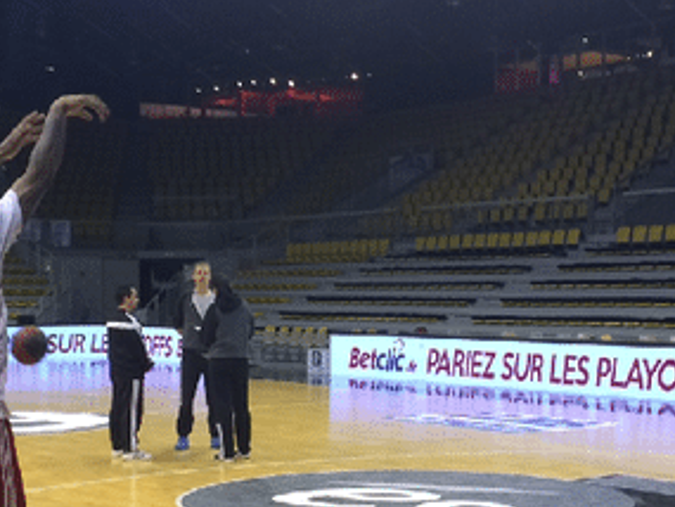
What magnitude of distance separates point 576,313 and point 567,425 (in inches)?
325

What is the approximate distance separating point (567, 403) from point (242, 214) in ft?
58.7

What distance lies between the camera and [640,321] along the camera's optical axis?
21.0m

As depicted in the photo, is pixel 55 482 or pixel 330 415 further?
pixel 330 415

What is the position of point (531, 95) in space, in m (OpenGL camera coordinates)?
(4.87, 3.95, -31.87)

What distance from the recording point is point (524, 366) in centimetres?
1965

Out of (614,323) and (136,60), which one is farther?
(136,60)

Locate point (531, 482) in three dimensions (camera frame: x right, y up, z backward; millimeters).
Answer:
(1503, -1768, -9712)

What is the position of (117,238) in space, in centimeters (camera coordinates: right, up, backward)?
(-578, 40, -3320)

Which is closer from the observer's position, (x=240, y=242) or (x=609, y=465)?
(x=609, y=465)

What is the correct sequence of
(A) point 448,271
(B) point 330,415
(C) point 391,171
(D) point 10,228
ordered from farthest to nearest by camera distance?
1. (C) point 391,171
2. (A) point 448,271
3. (B) point 330,415
4. (D) point 10,228

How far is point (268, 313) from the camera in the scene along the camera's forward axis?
27.7m

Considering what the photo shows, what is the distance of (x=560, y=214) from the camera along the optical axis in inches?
1024

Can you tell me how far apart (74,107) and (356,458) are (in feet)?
24.8

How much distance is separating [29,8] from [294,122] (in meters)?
8.42

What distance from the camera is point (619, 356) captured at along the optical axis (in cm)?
1825

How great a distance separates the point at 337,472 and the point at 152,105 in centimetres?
2796

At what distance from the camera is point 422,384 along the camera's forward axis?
66.7 feet

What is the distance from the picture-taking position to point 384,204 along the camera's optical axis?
31614mm

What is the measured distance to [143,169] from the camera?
35.2 meters

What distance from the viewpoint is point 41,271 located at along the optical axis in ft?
104

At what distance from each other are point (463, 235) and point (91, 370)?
8542 mm

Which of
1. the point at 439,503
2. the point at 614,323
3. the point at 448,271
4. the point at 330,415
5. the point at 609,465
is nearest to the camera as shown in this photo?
the point at 439,503
